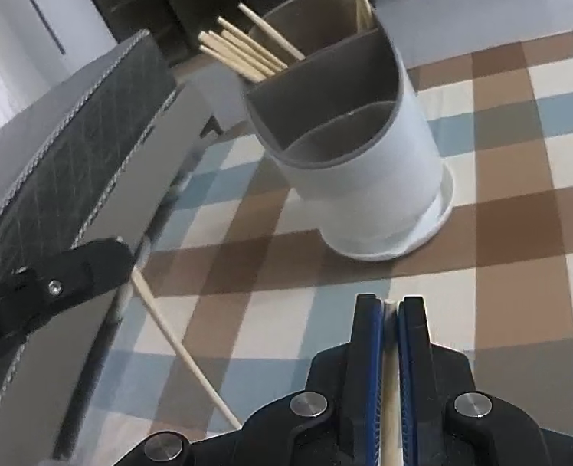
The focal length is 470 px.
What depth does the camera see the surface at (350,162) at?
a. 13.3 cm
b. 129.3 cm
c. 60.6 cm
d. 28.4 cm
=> d. 28.4 cm
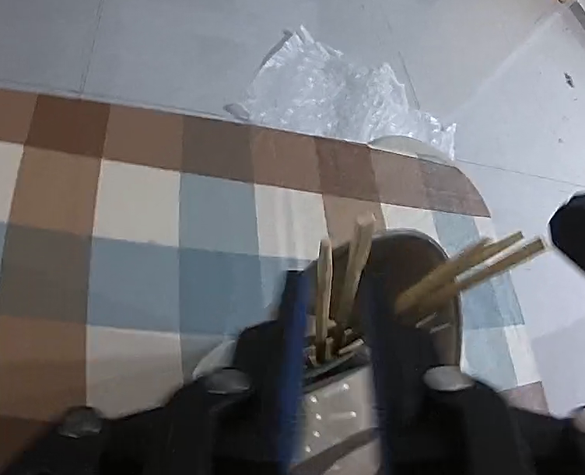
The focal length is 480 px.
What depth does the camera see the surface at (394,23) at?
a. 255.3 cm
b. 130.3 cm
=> b. 130.3 cm
